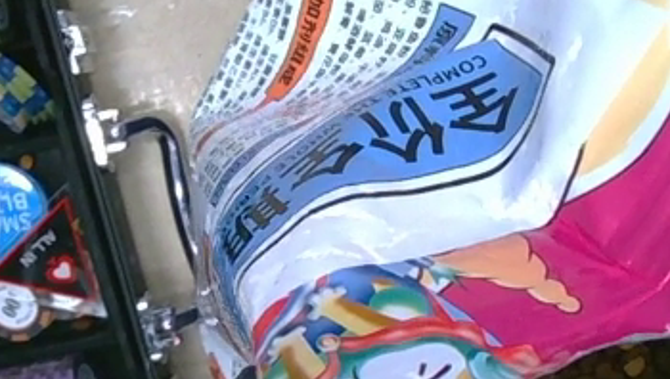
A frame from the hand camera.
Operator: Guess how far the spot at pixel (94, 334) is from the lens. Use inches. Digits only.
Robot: 15.8
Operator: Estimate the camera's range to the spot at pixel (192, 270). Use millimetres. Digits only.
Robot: 414
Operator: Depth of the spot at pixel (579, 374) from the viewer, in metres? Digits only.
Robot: 0.291
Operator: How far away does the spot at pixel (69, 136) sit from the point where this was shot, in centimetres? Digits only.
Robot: 36.7
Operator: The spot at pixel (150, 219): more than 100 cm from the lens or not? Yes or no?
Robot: no
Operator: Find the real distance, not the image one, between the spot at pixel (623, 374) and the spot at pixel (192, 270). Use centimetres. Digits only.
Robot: 21.5
